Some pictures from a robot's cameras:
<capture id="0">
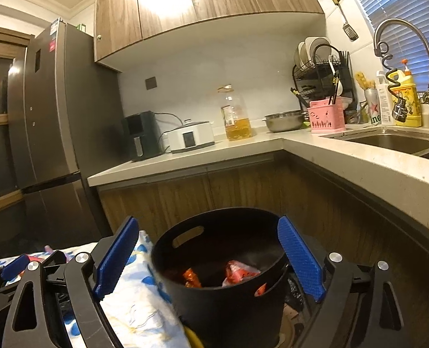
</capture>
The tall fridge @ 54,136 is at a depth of 0.692 m.
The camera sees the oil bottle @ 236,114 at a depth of 1.074 m.
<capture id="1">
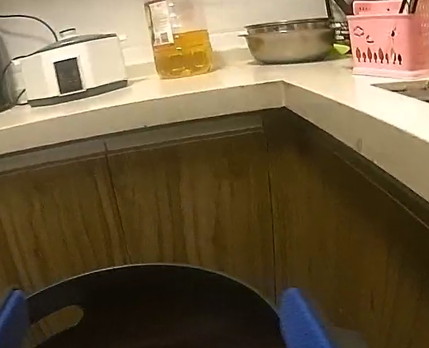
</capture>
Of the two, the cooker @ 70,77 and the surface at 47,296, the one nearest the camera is the surface at 47,296.
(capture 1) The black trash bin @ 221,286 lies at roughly 0.304 m from the camera.
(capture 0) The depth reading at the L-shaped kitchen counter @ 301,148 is 0.520 m.
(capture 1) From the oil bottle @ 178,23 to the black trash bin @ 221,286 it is 0.827 m.
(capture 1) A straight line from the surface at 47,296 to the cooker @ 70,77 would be 0.700 m long.
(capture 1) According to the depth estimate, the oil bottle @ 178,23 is 0.980 m from the camera.
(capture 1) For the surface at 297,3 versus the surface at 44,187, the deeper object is the surface at 297,3.
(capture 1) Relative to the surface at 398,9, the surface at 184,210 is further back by 0.194 m.
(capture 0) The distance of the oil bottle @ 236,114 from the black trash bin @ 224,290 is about 1.016 m.
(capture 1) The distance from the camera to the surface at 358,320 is 0.533 m.
